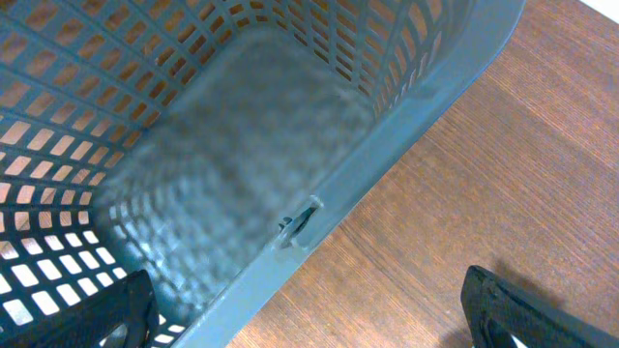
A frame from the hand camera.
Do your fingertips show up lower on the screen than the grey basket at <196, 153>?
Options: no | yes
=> yes
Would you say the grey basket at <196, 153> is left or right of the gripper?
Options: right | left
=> left
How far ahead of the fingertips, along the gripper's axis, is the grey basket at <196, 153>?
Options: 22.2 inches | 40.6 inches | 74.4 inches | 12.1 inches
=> 12.1 inches
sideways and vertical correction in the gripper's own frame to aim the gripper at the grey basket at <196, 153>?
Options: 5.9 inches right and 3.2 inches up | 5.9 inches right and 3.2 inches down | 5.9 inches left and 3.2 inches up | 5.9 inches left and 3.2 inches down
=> 5.9 inches left and 3.2 inches down
